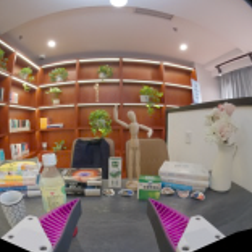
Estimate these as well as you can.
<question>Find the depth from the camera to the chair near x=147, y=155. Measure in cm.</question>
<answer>124.6</answer>
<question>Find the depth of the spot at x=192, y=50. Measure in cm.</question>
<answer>212.4</answer>
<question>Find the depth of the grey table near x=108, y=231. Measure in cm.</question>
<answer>29.2</answer>
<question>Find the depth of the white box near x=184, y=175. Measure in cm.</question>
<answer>53.0</answer>
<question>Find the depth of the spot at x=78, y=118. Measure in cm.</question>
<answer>251.4</answer>
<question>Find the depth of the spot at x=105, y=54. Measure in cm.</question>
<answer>242.1</answer>
